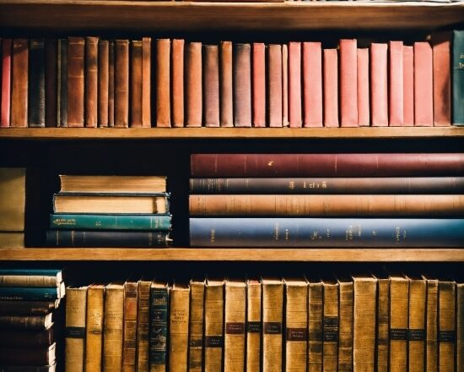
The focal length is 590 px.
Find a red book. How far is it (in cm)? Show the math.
Location: (348, 83)
Edge pixels: (348, 39), (348, 126)
Size in the image = 126 - 39 = 87 px
True size ≈ 18.1 cm
Distance = focal length · true size / size in the image = 590 · 18.1 / 87 = 122.7 cm
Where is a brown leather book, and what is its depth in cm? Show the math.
Location: (75, 80)
Edge pixels: (75, 126), (76, 37)
Size in the image = √((76 - 75)² + (126 - 37)²) = 89 px
True size ≈ 18.4 cm
Distance = focal length · true size / size in the image = 590 · 18.4 / 89 = 122.0 cm
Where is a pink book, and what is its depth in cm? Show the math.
Location: (396, 84)
Edge pixels: (396, 41), (396, 125)
Size in the image = 125 - 41 = 84 px
True size ≈ 17.3 cm
Distance = focal length · true size / size in the image = 590 · 17.3 / 84 = 121.5 cm
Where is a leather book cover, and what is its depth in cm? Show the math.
Location: (442, 79)
Edge pixels: (441, 32), (442, 126)
Size in the image = √((442 - 441)² + (126 - 32)²) = 94 px
True size ≈ 19.4 cm
Distance = focal length · true size / size in the image = 590 · 19.4 / 94 = 121.8 cm
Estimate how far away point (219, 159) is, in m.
1.258
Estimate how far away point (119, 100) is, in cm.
122.9
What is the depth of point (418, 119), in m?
1.225
